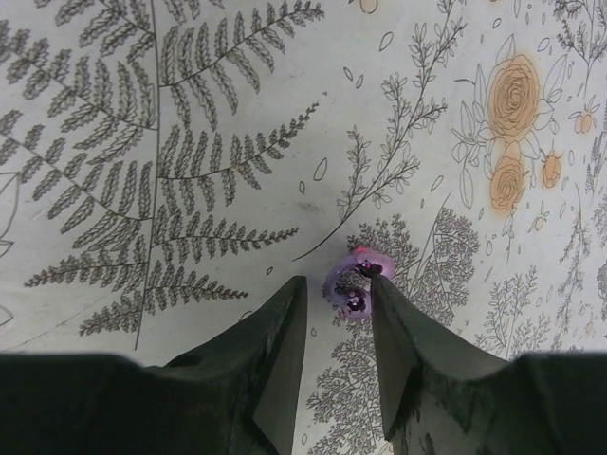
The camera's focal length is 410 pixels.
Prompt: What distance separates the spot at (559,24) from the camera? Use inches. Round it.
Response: Approximately 7 inches

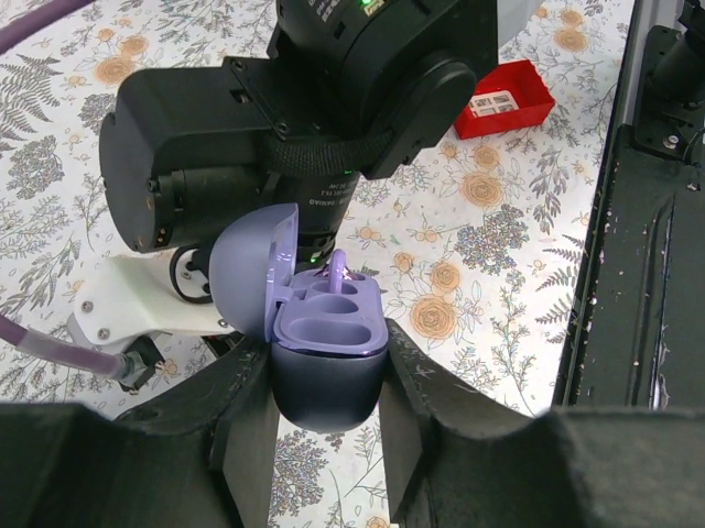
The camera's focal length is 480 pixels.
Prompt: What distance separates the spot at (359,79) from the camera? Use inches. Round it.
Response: Approximately 7 inches

